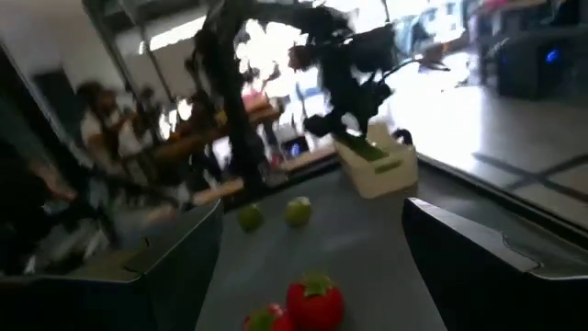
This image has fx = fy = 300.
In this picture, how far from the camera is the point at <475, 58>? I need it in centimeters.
about 258.3 cm

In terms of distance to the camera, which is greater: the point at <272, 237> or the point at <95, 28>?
the point at <95, 28>

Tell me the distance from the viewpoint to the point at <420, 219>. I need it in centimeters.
about 9.6 cm

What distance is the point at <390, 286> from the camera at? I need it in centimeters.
about 33.3 cm

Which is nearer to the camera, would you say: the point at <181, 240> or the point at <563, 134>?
the point at <181, 240>

